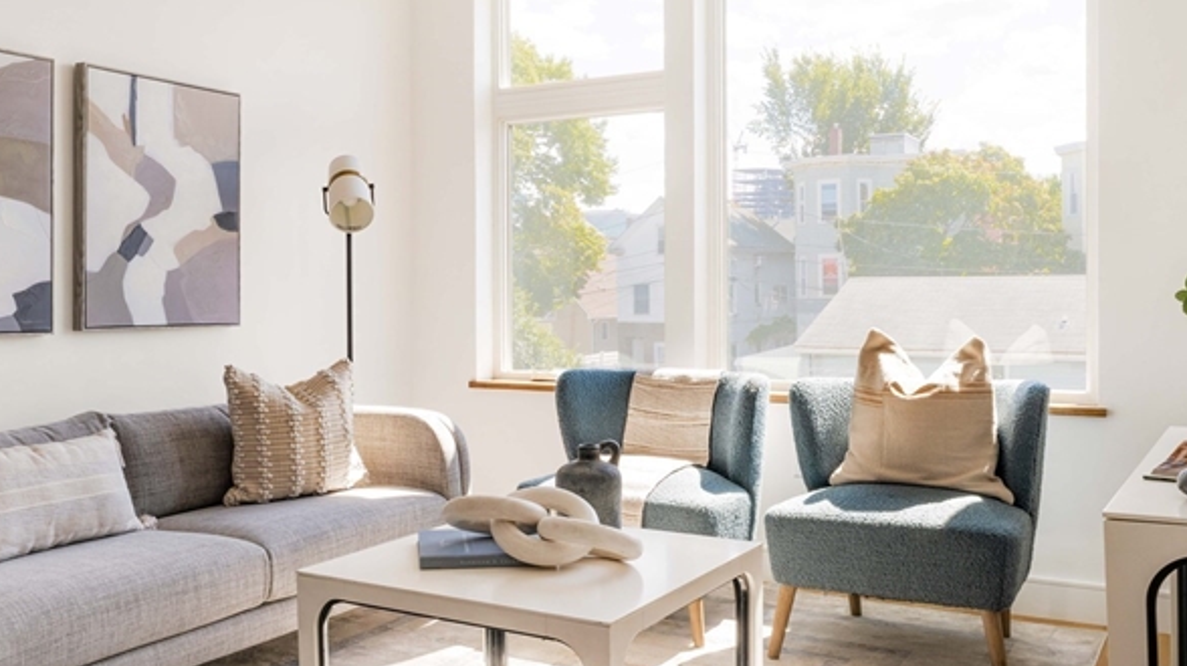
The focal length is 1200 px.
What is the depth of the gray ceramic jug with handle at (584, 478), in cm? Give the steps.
Edge pixels: (610, 439), (611, 527)
Physical size ≈ 22.4 cm
Size in the image = √((611 − 610)² + (527 − 439)²) = 88 px
Distance from the camera = focal length × physical size / size in the image = 1200 × 22.4 / 88 = 305.5 cm
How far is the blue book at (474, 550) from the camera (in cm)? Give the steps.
Edge pixels: (419, 564), (518, 561)
Physical size ≈ 22.9 cm
Size in the image = √((518 − 419)² + (564 − 561)²) = 99 px
Distance from the camera = focal length × physical size / size in the image = 1200 × 22.9 / 99 = 277.6 cm
